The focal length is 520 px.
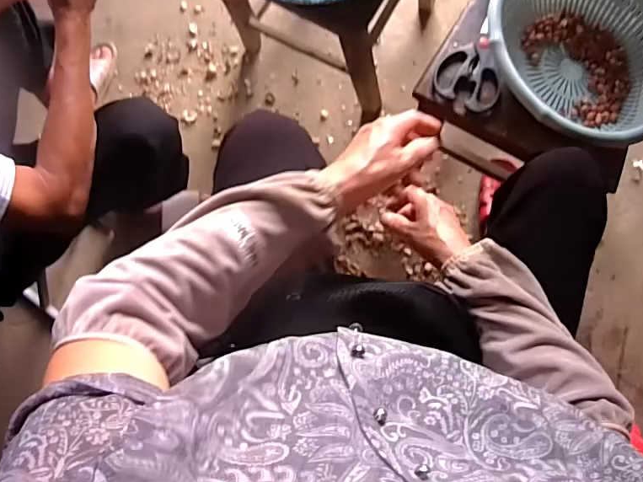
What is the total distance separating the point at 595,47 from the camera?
0.639 metres

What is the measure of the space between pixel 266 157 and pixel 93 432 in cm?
41.3

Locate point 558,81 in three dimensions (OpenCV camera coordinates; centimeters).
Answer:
(33.7, -20.9, 64.9)

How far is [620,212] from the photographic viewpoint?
0.948 meters

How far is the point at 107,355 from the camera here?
328 mm

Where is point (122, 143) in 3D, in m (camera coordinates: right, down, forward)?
(-0.251, -0.118, 0.615)

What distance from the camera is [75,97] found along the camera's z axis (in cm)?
57.9

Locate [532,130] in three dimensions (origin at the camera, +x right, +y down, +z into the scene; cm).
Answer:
(28.2, -13.7, 64.0)

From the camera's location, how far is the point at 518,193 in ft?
1.794

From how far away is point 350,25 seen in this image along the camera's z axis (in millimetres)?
746

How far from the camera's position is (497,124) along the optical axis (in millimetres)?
663

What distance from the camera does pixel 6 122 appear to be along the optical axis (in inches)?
31.80

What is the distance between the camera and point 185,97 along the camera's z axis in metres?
1.081
